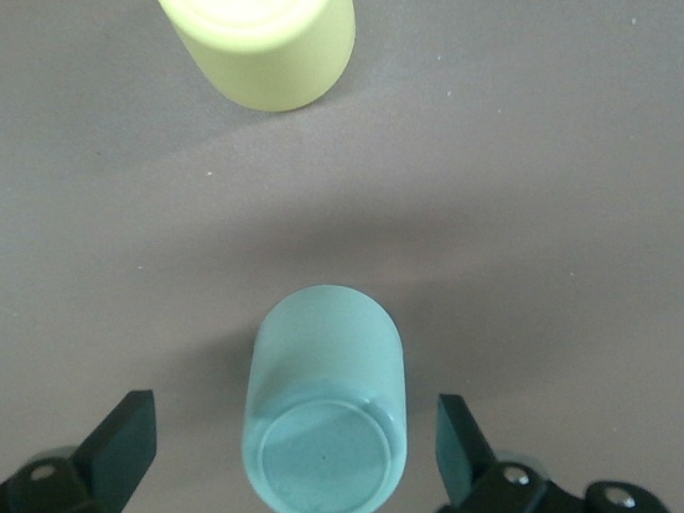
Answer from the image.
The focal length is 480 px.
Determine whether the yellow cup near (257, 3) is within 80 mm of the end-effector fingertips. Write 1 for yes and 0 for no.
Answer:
0
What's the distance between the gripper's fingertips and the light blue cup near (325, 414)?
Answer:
~1.4 cm
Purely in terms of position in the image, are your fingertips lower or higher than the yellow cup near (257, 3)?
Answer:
lower
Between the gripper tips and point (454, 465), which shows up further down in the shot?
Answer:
point (454, 465)
